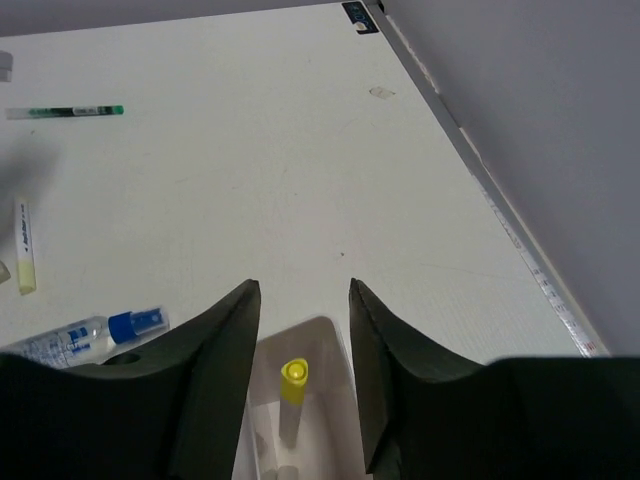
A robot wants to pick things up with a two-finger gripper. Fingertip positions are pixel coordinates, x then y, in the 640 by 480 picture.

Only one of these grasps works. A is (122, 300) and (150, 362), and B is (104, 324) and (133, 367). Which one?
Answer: A

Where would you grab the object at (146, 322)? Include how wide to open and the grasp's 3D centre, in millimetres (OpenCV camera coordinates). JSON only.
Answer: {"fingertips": [[130, 309], [148, 351]], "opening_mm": 44, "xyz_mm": [-149, 69, 321]}

